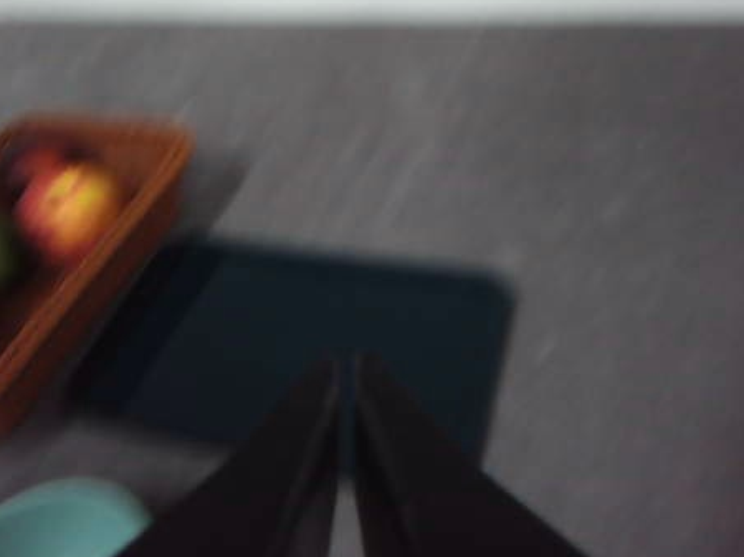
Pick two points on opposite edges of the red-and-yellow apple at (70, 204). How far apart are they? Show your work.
Real size ≈ 7.5 cm
Edges: (31, 244), (105, 170)
Apparent size = √((105 - 31)² + (244 - 170)²) = 105 px
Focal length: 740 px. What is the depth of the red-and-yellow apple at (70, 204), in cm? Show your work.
Depth = focal length × real size / apparent size = 740 × 7.5 / 105 = 52.9 cm
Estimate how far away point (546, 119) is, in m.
0.602
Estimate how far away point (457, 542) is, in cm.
7.1
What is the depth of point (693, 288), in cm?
45.9
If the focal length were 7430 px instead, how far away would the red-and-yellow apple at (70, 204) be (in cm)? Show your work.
Depth = focal length × real size / apparent size = 7430 × 7.5 / 105 = 530.7 cm
